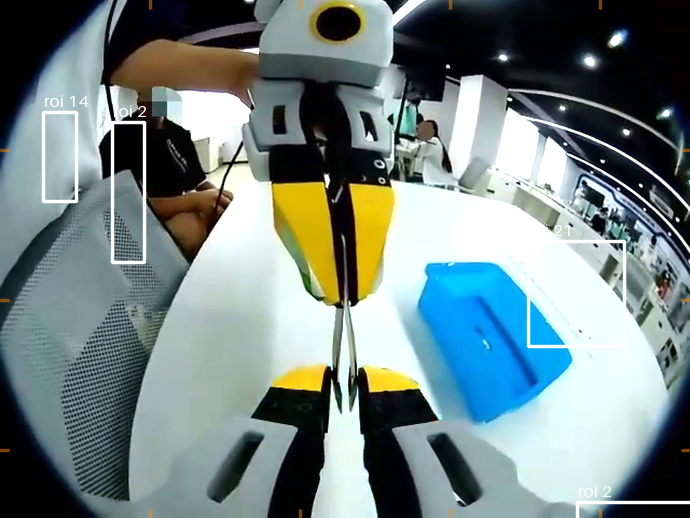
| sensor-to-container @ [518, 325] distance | 8 inches |
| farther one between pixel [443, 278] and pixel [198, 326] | pixel [443, 278] |
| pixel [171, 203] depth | 19 inches |
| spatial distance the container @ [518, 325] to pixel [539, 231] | 28 inches |
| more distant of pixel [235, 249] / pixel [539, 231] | pixel [539, 231] |
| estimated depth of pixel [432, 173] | 77 inches |
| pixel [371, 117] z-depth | 4 inches |
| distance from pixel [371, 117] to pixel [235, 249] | 10 inches |
